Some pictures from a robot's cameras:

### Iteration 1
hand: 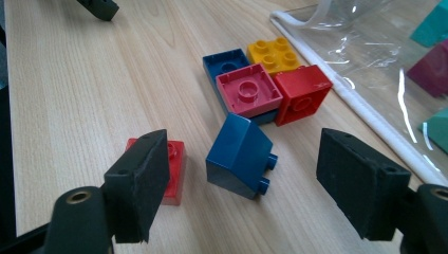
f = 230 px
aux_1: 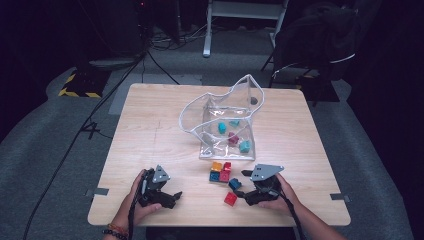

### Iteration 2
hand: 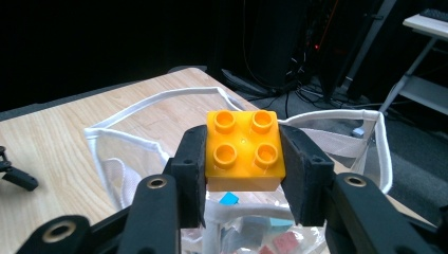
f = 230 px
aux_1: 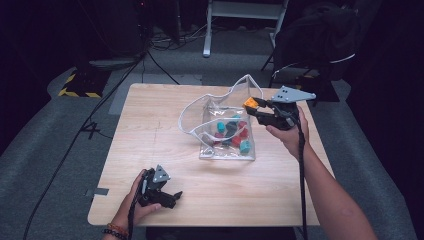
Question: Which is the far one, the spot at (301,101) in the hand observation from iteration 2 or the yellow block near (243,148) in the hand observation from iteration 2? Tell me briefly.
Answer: I'd go with the spot at (301,101) in the hand observation from iteration 2.

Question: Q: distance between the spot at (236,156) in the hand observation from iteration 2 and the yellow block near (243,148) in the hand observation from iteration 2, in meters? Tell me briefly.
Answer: Best guess: 0.008 meters.

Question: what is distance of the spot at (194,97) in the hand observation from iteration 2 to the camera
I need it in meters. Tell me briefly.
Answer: The spot at (194,97) in the hand observation from iteration 2 sits about 0.558 meters away.

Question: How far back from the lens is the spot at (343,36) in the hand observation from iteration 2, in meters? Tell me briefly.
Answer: The camera is 1.613 meters from the spot at (343,36) in the hand observation from iteration 2.

